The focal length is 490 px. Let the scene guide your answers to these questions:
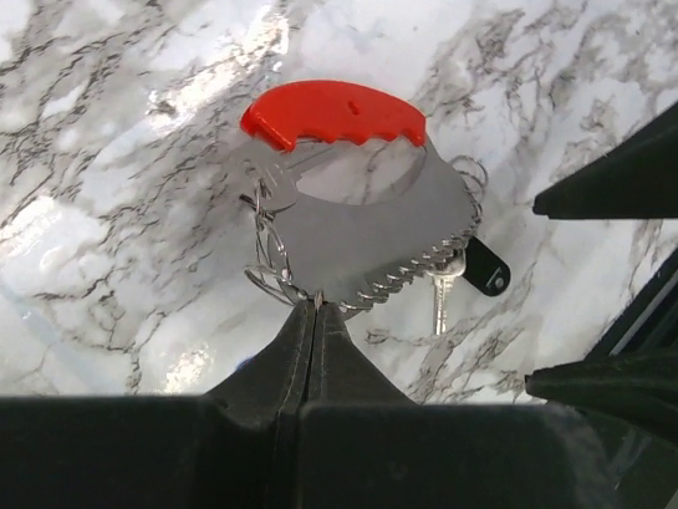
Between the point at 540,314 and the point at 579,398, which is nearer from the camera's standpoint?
the point at 579,398

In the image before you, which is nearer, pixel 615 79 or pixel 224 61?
pixel 224 61

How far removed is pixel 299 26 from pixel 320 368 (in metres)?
0.187

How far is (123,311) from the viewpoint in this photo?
0.209 meters

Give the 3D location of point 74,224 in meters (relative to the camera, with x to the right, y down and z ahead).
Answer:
(-0.108, -0.012, 0.198)

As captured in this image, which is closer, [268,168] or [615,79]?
[268,168]

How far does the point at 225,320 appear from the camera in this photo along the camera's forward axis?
0.227 m

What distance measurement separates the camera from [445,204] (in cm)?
22.3

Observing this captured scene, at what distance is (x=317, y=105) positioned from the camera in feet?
0.617

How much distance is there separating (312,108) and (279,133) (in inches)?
0.96

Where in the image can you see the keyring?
[367, 233]

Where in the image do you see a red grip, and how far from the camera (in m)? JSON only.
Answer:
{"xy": [336, 115], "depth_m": 0.193}

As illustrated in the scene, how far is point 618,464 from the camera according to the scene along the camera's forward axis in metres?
0.348

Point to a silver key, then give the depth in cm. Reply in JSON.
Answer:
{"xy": [439, 299], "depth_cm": 27.3}

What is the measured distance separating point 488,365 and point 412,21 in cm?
19.9

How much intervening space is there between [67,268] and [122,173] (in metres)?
0.045

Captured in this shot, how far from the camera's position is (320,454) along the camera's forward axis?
0.031 meters

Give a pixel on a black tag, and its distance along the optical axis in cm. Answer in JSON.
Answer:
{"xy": [487, 273], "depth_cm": 27.9}

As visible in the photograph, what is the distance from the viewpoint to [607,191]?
7.82 inches

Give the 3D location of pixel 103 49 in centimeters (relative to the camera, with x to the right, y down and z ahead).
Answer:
(-9.6, -8.4, 19.6)

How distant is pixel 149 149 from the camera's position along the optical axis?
0.678 ft
